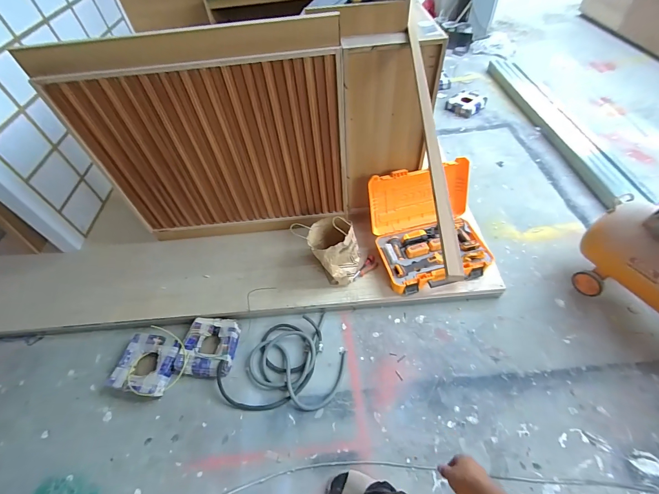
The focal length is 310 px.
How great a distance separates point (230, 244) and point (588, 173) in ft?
7.521

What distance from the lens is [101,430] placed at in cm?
136.9

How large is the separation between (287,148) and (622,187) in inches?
75.46

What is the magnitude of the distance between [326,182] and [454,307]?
94.8cm

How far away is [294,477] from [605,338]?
1.545 meters

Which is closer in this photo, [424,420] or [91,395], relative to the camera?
[424,420]

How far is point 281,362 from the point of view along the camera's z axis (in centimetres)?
149.0

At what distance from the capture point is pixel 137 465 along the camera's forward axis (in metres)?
1.278

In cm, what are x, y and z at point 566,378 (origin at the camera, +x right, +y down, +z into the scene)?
(105.3, 58.6, 137.7)

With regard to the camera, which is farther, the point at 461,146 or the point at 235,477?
the point at 461,146

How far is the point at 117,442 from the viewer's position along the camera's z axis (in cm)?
133.8

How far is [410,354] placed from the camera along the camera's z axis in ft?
4.872

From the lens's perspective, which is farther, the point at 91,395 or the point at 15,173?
the point at 15,173

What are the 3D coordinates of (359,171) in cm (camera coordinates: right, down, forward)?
(15.4, -39.1, 161.3)

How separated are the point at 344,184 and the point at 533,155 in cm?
155.8

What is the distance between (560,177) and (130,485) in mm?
2854

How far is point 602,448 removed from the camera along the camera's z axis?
3.988 ft

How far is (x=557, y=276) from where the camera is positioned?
1.618 meters

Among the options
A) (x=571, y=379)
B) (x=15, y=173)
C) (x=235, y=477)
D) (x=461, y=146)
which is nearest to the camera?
(x=235, y=477)

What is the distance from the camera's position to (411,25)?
3.916 ft

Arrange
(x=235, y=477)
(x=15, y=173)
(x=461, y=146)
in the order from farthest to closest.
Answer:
(x=461, y=146), (x=15, y=173), (x=235, y=477)

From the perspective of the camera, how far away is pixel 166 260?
72.37 inches

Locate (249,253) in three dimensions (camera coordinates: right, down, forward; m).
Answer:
(-0.461, 0.040, 1.790)
